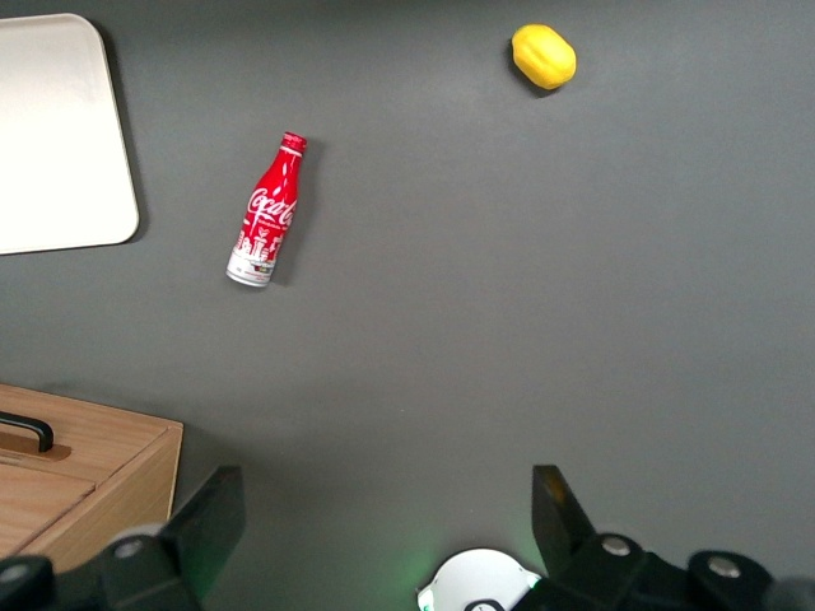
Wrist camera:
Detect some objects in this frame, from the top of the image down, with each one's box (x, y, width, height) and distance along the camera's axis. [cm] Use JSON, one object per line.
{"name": "white tray", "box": [0, 14, 139, 241], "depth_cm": 61.7}
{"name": "yellow lemon", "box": [512, 24, 65, 66], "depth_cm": 54.2}
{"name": "red coca-cola bottle", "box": [227, 132, 80, 154], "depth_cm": 57.3}
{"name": "wooden drawer box", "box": [0, 384, 182, 188], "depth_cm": 55.3}

